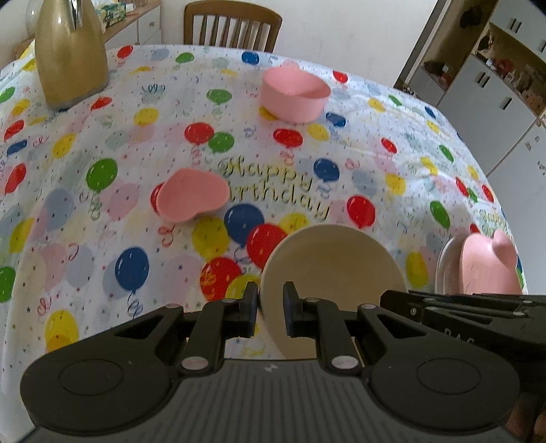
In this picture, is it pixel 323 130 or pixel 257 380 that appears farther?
pixel 323 130

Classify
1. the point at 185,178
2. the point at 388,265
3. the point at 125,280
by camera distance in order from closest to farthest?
the point at 388,265 → the point at 125,280 → the point at 185,178

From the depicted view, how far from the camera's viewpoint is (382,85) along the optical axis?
0.567 m

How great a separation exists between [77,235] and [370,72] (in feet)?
4.845

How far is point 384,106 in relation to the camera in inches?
19.49

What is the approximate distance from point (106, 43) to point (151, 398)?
0.809 metres

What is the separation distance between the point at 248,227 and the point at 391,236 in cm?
18.5

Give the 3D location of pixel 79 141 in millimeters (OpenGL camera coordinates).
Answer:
(-270, 121, -273)

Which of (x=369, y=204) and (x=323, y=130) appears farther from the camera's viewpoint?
(x=323, y=130)

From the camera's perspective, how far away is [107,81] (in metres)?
0.353

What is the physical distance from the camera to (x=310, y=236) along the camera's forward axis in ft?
0.582

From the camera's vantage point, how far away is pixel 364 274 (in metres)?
0.187

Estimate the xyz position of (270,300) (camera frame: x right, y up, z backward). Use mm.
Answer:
(0, -46, -157)

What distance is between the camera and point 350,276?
0.191 meters

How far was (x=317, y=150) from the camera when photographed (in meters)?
0.357

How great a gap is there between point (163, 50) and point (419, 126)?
0.617 metres

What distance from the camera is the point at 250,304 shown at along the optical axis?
4.21 inches

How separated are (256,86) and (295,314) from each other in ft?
1.425

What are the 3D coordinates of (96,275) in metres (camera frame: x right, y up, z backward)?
(-0.173, -0.048, -0.208)

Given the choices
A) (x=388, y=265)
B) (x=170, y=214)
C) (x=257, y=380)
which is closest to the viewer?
(x=257, y=380)

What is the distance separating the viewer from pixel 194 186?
10.27 inches

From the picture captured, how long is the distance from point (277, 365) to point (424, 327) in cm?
5.1

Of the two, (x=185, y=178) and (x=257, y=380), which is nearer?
(x=257, y=380)
